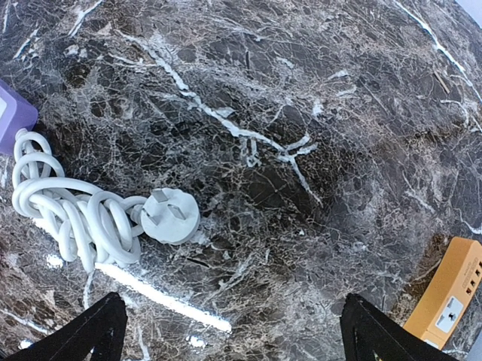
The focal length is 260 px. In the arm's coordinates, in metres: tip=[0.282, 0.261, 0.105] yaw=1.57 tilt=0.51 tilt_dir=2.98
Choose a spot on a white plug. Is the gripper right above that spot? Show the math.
White plug: pixel (169, 216)
Going straight down, the gripper lands at: (223, 257)
Error right in the picture: about -0.032 m
Error up in the picture: about 0.035 m
Picture right, in the arm's axes = (cos(yaw), sin(yaw)) = (cos(1.57), sin(1.57)) = (0.001, 1.000)
Picture up, in the arm's axes = (-sin(yaw), cos(yaw)) = (-1.000, 0.001)
Move = error right * picture right + error up * picture up = -0.032 * (0.001, 1.000) + 0.035 * (-1.000, 0.001) = (-0.035, -0.032) m
New position = tip + move = (0.282, 0.261) + (-0.035, -0.032) = (0.247, 0.229) m
Distance to move = sqrt((-0.035)^2 + (-0.032)^2) = 0.047 m
Lined up (within 0.02 m)? 0.047 >= 0.02, so no
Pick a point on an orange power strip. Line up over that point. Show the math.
Orange power strip: pixel (444, 297)
Going straight down, the gripper lands at: (223, 257)
Error right in the picture: about 0.208 m
Error up in the picture: about -0.056 m
Picture right, in the arm's axes = (cos(yaw), sin(yaw)) = (cos(1.57), sin(1.57)) = (0.001, 1.000)
Picture up, in the arm's axes = (-sin(yaw), cos(yaw)) = (-1.000, 0.001)
Move = error right * picture right + error up * picture up = 0.208 * (0.001, 1.000) + (-0.056) * (-1.000, 0.001) = (0.056, 0.208) m
New position = tip + move = (0.282, 0.261) + (0.056, 0.208) = (0.338, 0.469) m
Distance to move = sqrt(0.056^2 + 0.208^2) = 0.215 m
Already lined up (within 0.02 m)? 0.215 >= 0.02, so no
